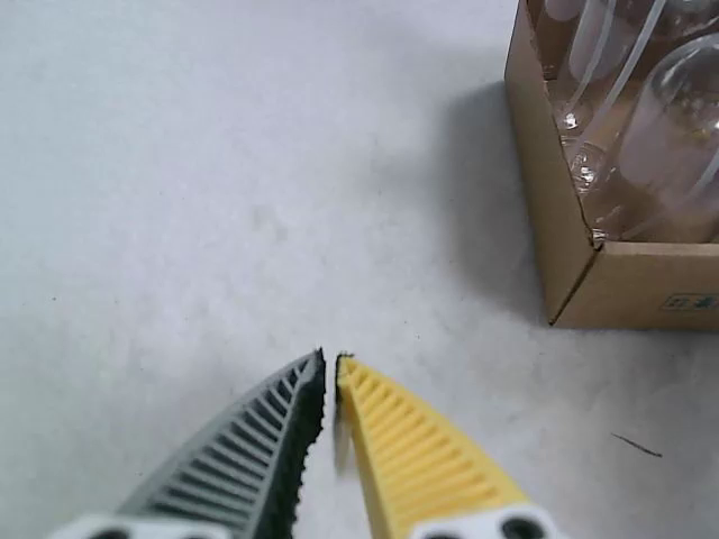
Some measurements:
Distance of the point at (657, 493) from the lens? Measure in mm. Estimated at 161 mm.
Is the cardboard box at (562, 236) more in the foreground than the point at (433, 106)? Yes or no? Yes.
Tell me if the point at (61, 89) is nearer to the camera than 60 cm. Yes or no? Yes.
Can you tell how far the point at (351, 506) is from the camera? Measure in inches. It's 6.4 in away.
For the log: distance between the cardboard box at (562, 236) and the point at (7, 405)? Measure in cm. Looks like 21.0 cm.
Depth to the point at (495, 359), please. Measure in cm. Maybe 18.8 cm.
